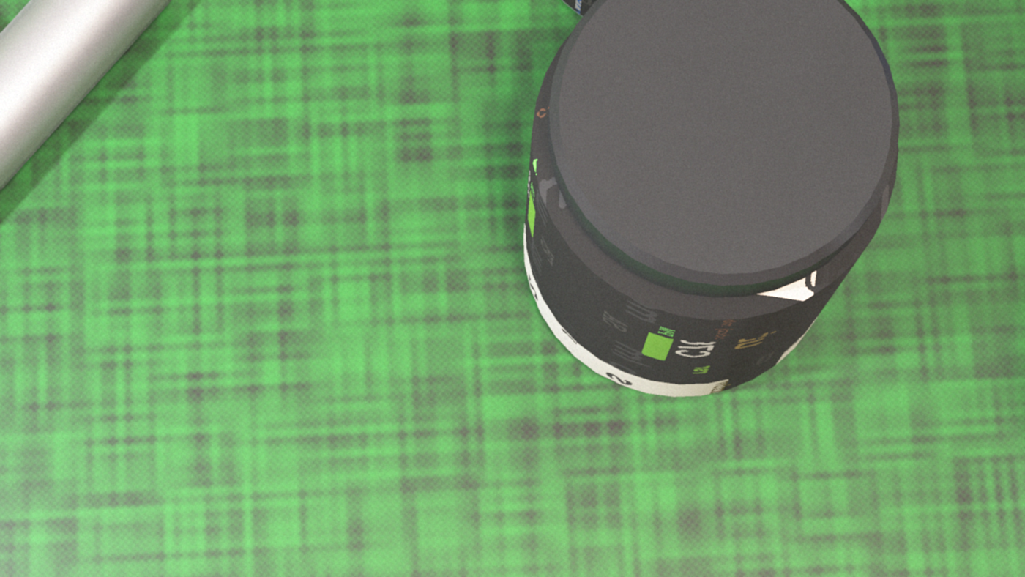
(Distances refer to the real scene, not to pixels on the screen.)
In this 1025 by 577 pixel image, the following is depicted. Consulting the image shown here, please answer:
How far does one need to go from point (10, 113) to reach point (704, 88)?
0.631 feet

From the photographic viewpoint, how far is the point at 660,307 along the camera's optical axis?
451 mm

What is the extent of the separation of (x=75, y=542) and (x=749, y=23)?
0.723ft

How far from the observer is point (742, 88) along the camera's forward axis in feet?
1.453

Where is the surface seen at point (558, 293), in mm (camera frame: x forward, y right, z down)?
(502, 11, 1)

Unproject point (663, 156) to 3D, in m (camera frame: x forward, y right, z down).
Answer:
(0.439, 0.032, -0.028)

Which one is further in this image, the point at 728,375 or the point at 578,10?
the point at 578,10

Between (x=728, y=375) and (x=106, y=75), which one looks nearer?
(x=728, y=375)

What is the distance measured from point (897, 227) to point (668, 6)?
13.7 cm

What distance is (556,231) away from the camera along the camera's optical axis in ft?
1.501

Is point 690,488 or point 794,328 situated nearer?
point 794,328

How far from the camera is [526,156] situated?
1.835ft

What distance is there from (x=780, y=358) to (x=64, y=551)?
0.621 feet

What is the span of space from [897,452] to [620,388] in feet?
0.241

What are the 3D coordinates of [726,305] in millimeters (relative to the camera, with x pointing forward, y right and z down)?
(450, 46, 4)

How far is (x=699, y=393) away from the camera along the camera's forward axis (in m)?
0.535

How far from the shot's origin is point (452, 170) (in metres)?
0.558

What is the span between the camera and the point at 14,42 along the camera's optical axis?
538 mm

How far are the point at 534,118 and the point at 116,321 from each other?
14.6 centimetres

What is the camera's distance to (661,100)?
0.442 metres

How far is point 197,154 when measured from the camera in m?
0.558
